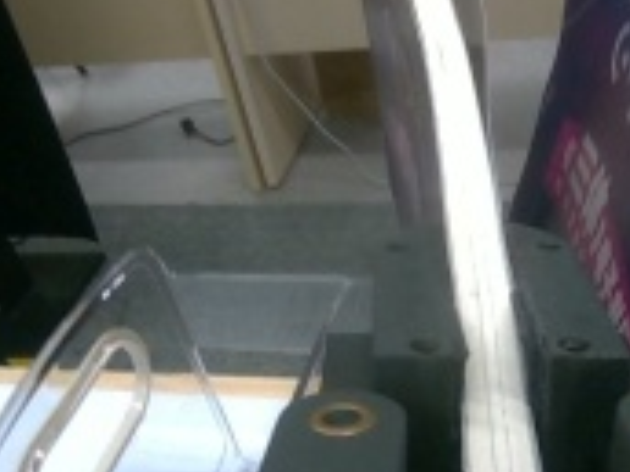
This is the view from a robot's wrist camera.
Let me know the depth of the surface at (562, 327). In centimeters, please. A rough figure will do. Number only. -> 8
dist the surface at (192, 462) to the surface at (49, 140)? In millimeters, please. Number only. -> 1078
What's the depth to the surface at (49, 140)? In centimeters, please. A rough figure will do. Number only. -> 138
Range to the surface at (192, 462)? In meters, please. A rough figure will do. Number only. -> 0.41
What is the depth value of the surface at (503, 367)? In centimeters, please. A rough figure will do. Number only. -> 8
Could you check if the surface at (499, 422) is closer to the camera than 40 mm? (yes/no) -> no
